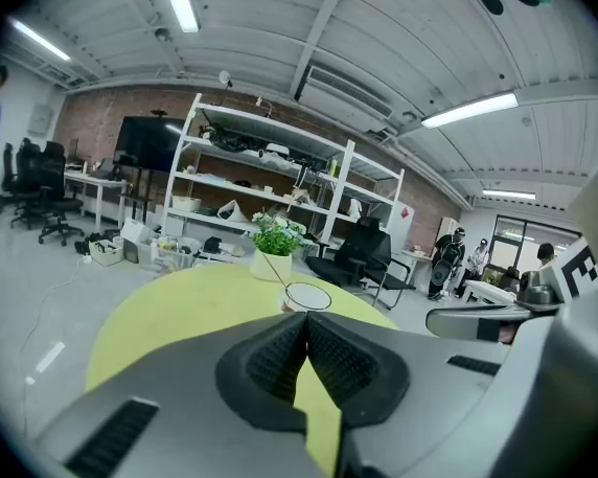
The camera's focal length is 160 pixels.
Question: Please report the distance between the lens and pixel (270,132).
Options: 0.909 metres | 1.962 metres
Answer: 1.962 metres

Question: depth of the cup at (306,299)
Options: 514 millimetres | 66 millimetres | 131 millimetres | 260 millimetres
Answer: 260 millimetres

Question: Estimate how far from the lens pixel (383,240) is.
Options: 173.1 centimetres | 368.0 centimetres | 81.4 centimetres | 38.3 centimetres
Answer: 173.1 centimetres

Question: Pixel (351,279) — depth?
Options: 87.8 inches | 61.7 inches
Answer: 61.7 inches

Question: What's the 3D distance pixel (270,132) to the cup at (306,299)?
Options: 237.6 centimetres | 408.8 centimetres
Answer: 237.6 centimetres

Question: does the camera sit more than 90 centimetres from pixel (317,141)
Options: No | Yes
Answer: Yes

